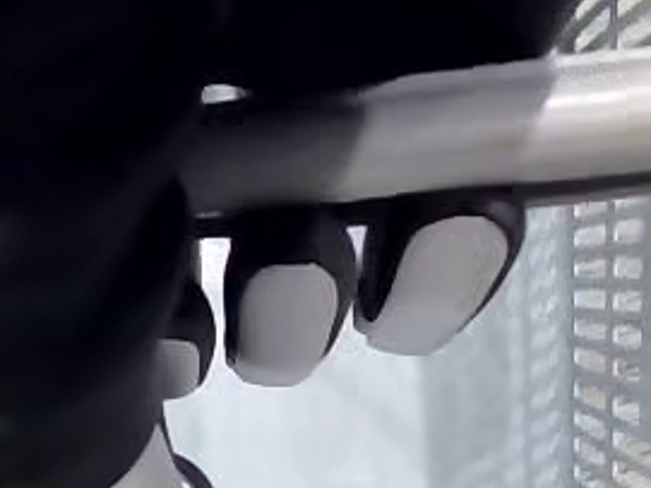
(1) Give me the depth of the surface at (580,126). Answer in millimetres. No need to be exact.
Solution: About 87 millimetres from the camera.
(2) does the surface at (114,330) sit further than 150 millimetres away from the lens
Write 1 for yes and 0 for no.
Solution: 0
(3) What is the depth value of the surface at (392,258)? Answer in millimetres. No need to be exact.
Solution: 99 millimetres from the camera.
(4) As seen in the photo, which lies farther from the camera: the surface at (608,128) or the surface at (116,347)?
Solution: The surface at (608,128) is further.
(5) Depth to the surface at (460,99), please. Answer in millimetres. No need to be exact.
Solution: 85 millimetres from the camera.
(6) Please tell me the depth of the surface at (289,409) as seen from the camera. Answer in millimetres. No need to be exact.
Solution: Around 359 millimetres.
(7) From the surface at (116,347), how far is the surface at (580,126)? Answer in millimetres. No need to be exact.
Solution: 54 millimetres
